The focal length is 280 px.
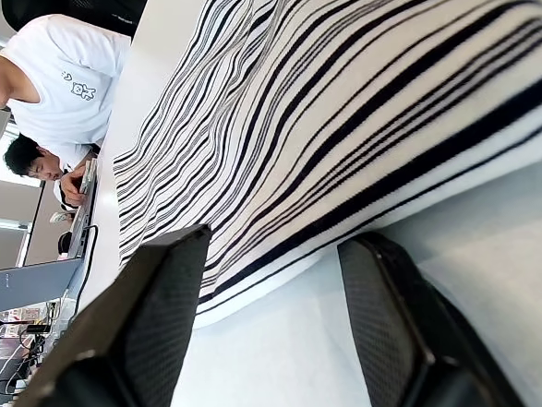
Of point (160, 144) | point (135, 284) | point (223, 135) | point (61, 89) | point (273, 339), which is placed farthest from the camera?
point (61, 89)

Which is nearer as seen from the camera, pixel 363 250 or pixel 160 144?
pixel 363 250

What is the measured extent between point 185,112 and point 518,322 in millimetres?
262

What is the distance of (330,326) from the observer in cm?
9.5

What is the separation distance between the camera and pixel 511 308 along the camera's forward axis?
6.6 centimetres

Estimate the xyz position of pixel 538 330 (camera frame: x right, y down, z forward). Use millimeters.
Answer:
(64, 30, 62)

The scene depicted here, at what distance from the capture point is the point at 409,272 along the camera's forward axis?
62 millimetres

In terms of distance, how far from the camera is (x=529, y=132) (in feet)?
0.216

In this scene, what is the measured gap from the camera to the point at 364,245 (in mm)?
70

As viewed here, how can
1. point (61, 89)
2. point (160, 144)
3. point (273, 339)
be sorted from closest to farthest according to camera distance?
point (273, 339), point (160, 144), point (61, 89)

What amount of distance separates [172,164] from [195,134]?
0.040 m

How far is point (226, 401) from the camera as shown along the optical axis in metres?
0.127

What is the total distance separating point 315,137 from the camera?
0.100 m

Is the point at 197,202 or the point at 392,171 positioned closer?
the point at 392,171

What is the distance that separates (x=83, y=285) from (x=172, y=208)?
28.0cm

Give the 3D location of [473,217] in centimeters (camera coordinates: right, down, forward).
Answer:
(5.3, 0.4, 7.2)

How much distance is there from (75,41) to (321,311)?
4.044 ft

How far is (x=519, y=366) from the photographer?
0.063m

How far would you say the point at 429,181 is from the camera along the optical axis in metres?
0.073

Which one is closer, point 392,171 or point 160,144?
point 392,171

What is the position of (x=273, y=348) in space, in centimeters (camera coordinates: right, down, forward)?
(0.1, 6.0, 11.2)
